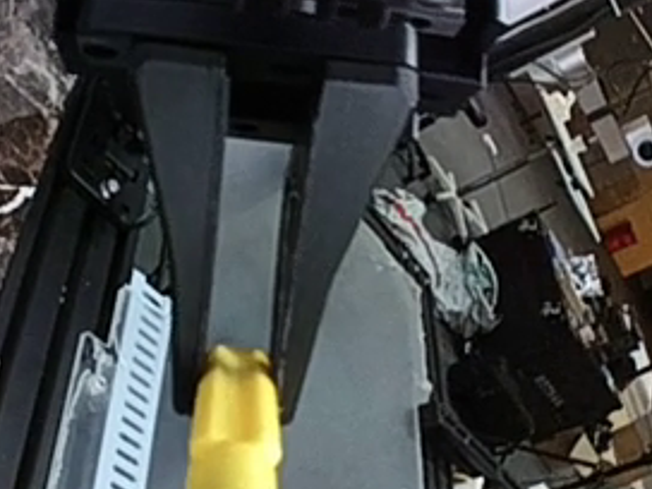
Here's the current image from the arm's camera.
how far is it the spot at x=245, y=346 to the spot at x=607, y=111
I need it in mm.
about 768 mm
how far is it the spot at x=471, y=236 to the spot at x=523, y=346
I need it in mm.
about 821 mm
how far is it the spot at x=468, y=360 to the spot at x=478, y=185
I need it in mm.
about 1283 mm
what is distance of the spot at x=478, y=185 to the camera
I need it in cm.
about 457.8 cm
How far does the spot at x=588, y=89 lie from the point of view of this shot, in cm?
about 82.7 cm
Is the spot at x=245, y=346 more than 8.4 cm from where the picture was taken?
yes
